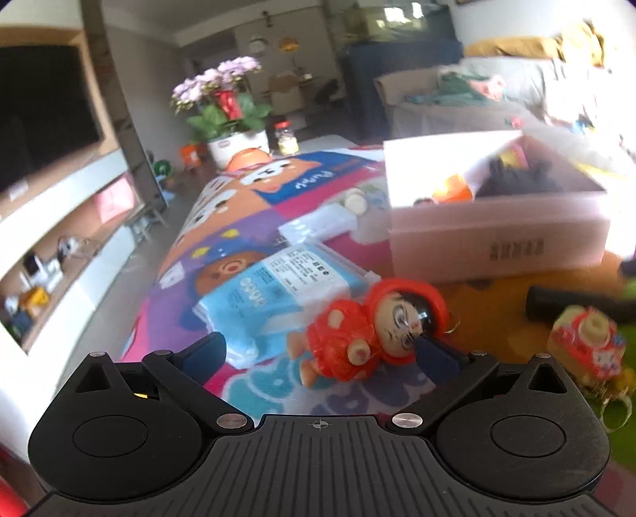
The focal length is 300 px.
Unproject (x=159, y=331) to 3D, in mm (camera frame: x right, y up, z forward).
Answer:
(-148, -64, 244)

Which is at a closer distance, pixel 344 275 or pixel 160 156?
pixel 344 275

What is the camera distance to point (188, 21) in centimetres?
350.2

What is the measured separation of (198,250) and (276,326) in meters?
0.213

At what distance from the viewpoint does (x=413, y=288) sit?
16.1cm

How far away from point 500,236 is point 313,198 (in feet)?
0.866

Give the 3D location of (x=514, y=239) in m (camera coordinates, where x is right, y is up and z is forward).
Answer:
(0.145, 0.017, 0.186)

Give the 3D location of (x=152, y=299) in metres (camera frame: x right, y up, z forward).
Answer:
(-0.188, -0.042, 0.300)

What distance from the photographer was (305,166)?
501mm

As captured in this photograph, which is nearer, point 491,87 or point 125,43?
point 491,87

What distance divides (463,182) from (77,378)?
32.4 cm

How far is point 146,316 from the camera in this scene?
27.7 centimetres

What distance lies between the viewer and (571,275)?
180 mm

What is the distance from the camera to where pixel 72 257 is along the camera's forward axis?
1455 millimetres

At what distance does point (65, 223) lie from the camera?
148.8 cm

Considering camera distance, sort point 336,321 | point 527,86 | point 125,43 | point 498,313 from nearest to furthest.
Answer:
point 336,321 < point 498,313 < point 527,86 < point 125,43

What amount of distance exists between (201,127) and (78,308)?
1.169 meters

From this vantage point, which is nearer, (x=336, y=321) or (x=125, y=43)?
(x=336, y=321)

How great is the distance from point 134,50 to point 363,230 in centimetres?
403.2

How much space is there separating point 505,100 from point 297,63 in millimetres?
4151

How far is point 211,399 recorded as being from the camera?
0.068 metres

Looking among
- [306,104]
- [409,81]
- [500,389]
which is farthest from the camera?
[306,104]

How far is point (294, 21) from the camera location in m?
3.835
